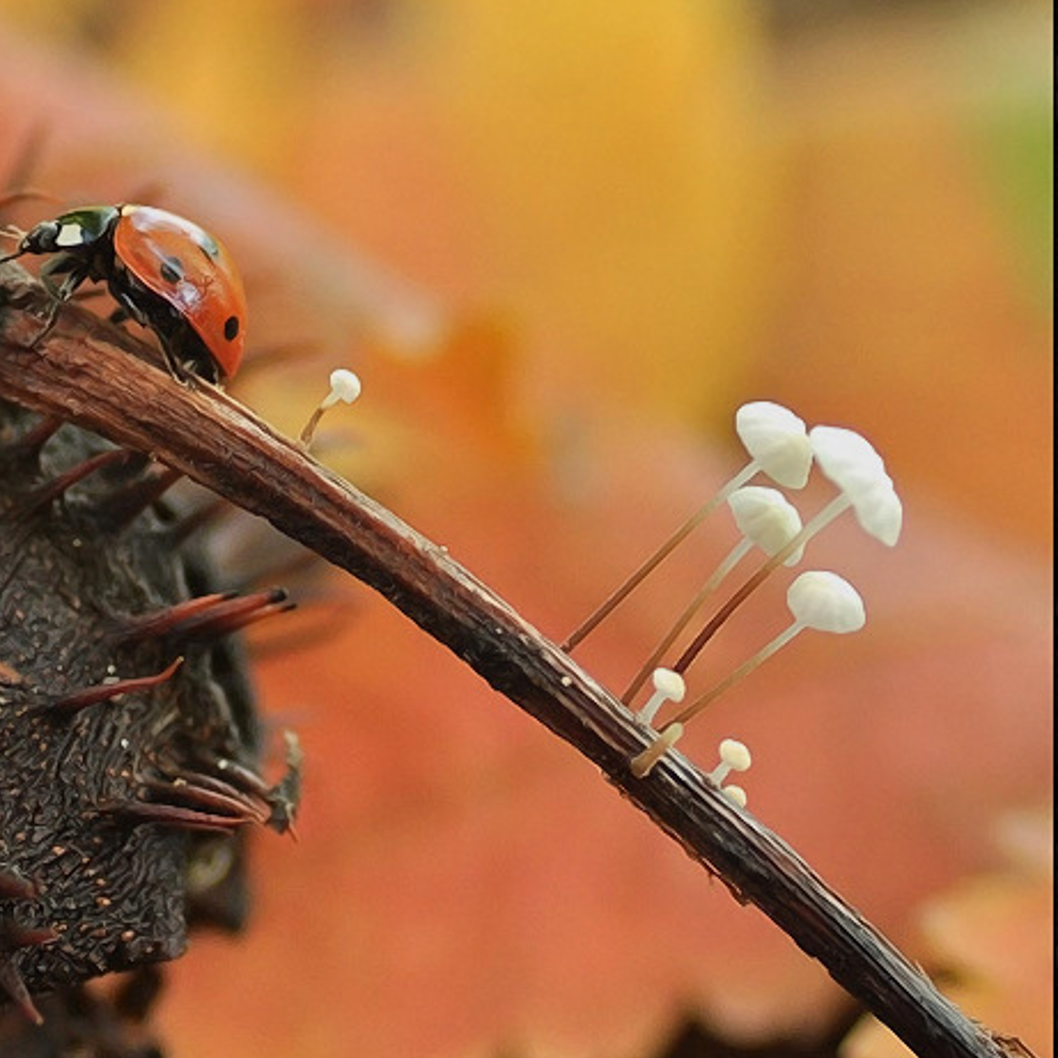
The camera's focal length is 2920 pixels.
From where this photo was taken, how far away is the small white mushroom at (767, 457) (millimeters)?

around 90 mm

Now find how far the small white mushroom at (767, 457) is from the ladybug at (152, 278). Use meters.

around 0.020 m

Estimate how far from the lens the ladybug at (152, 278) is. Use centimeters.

around 9.2 cm

